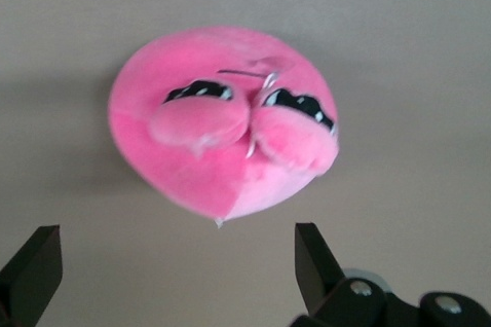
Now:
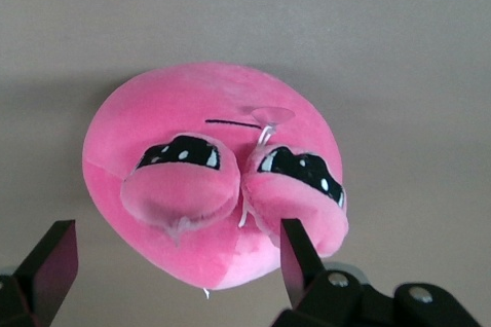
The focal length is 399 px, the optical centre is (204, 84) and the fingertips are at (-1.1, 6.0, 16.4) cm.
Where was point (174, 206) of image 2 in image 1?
[196, 127]
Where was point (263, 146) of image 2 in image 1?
[267, 89]
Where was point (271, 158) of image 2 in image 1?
[274, 97]
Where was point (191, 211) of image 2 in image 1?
[210, 130]
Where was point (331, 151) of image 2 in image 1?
[326, 98]
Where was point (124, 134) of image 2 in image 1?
[148, 84]
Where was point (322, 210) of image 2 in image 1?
[316, 133]
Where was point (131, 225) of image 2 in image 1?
[157, 159]
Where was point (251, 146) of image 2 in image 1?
[257, 90]
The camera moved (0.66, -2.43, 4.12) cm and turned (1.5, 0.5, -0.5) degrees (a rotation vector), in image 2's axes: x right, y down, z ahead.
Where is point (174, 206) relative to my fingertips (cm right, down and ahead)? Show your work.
In image 1: (196, 127)
Lens distortion: small
With the camera's turn undone = (196, 127) rotated by (-1.5, -0.5, 0.5) degrees = (192, 138)
Parallax in y = 138 - 206 = -68 px
Pixels from centre = 138 - 84 = 54 px
Depth = (focal length * move down - pixels from centre * move ahead) / parallax = (399 * (-2.43) - 54 * 4.12) / (-68) = (-969.57 - 222.48) / (-68) = -1192.05 / (-68) = 17.5 cm
Right of the camera = (x - centre x) * depth / focal length = (174 - 204) * 17.5 / 399 = -1.3 cm
Down from the camera = (y - centre y) * depth / focal length = (206 - 84) * 17.5 / 399 = 5.4 cm
Offset = (right, down, depth) - fingertips = (-1.3, 5.4, 17.5) - (-1.1, 6.0, 16.4) = (-0.2, -0.6, 1.1) cm
Is that point where the fingertips would close? maybe
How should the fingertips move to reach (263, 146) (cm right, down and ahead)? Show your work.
In image 1: (267, 89)
Lens distortion: small
With the camera's turn undone = (267, 89) rotated by (-1.5, -0.5, 0.5) degrees = (263, 100)
Parallax in y = 100 - 146 = -46 px
Pixels from centre = 100 - 84 = 16 px
Depth = (focal length * move down - pixels from centre * move ahead) / parallax = (399 * (-2.43) - 16 * 4.12) / (-46) = (-969.57 - 65.92) / (-46) = -1035.49 / (-46) = 22.5 cm
Right of the camera = (x - centre x) * depth / focal length = (263 - 204) * 22.5 / 399 = 3.3 cm
Down from the camera = (y - centre y) * depth / focal length = (146 - 84) * 22.5 / 399 = 3.5 cm
Offset = (right, down, depth) - fingertips = (3.3, 3.5, 22.5) - (-1.1, 6.0, 16.4) = (4.4, -2.5, 6.1) cm
Is that point where the fingertips would close? no
